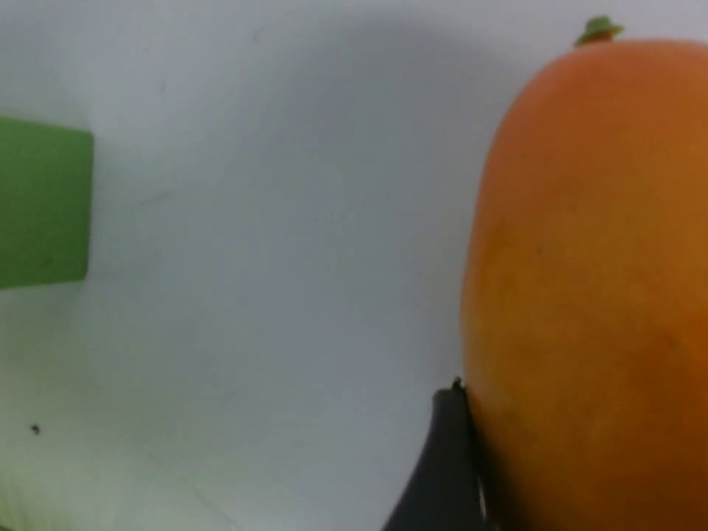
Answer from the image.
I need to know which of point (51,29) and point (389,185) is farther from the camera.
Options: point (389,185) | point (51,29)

point (51,29)

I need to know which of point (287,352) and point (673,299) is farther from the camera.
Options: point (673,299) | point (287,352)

point (287,352)

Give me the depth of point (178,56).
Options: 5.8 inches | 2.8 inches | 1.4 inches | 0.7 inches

5.8 inches

